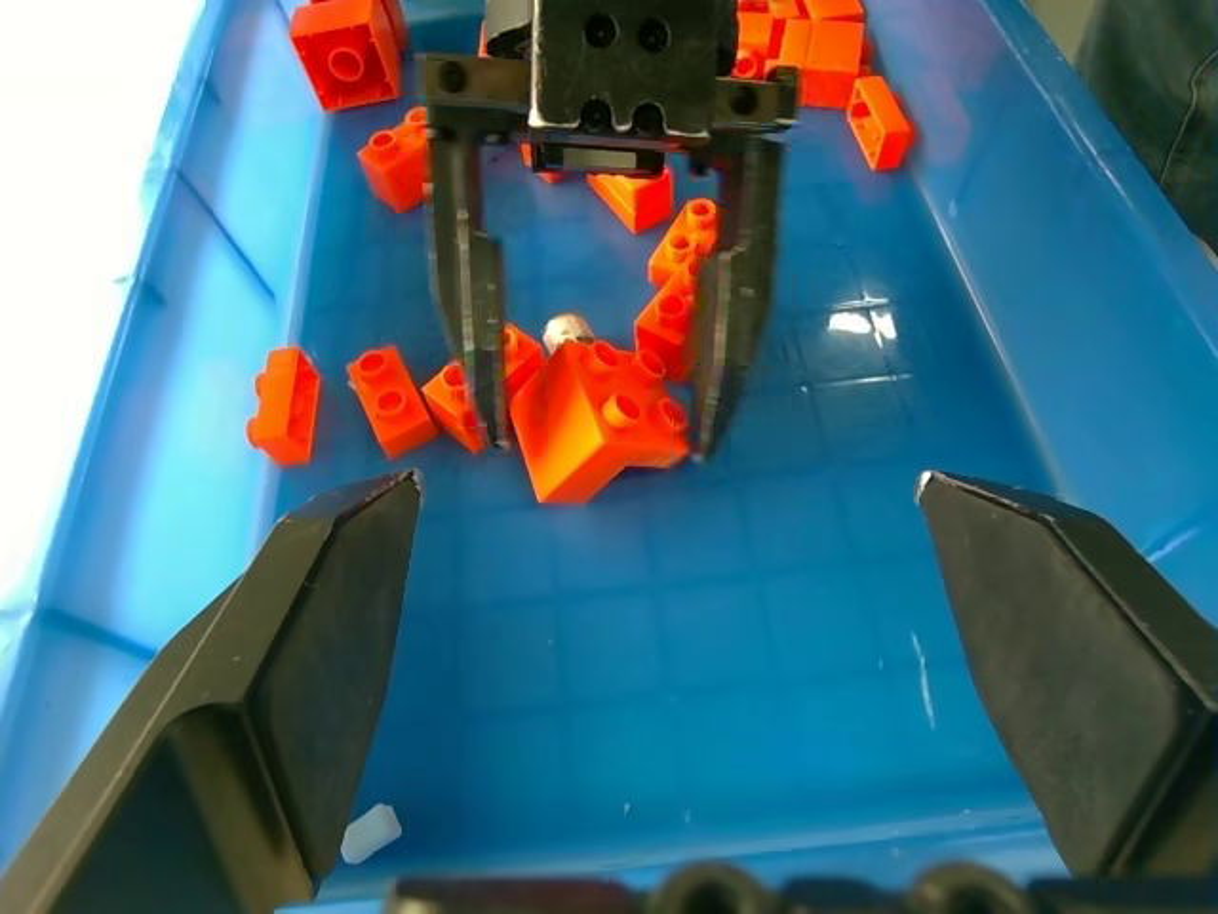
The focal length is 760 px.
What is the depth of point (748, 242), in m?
0.17
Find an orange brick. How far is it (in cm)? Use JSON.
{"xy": [383, 381], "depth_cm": 21.3}
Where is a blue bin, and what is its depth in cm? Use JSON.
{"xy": [705, 661], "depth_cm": 17.7}
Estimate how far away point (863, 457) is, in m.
0.20
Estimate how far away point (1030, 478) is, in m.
0.20
